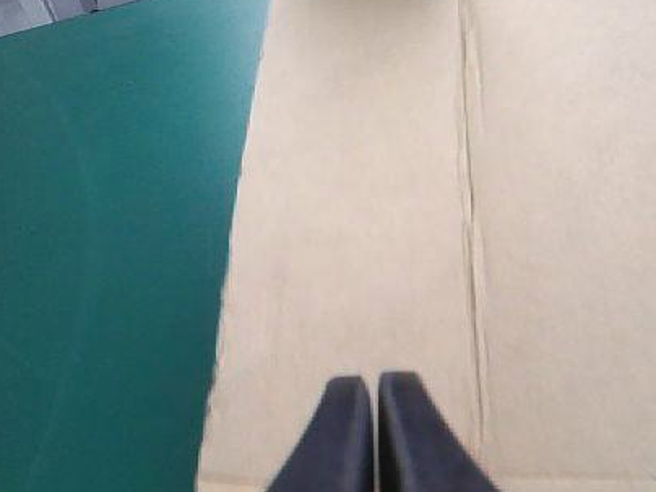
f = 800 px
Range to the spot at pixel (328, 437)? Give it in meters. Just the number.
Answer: 0.096
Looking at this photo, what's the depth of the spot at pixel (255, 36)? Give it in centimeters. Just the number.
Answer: 62.9
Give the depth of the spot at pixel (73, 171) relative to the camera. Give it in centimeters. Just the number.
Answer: 53.0
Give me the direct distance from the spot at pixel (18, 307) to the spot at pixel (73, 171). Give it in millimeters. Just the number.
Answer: 124
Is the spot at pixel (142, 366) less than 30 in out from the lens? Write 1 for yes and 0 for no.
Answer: 1
